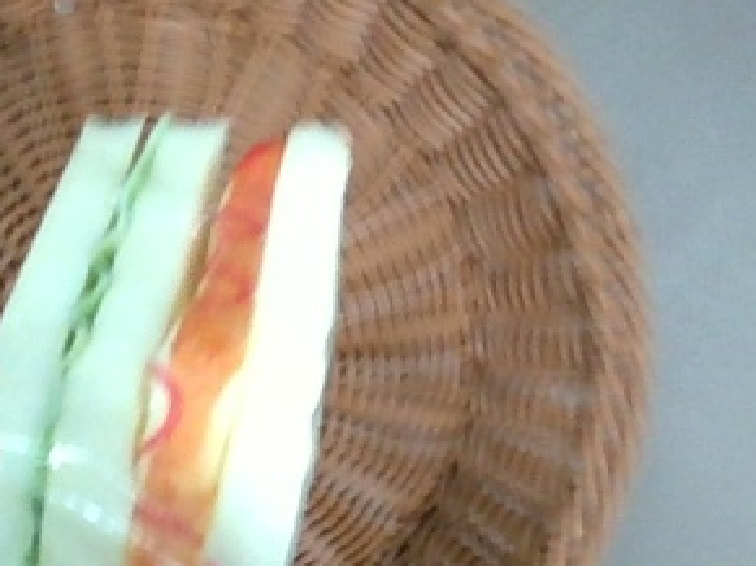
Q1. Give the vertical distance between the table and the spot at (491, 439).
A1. 2.3 centimetres

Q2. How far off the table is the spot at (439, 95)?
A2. 3.7 centimetres

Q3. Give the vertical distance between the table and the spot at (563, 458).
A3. 4.8 centimetres

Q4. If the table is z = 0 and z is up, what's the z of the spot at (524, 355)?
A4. 3.1 centimetres

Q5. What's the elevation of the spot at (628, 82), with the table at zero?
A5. 0.0 centimetres

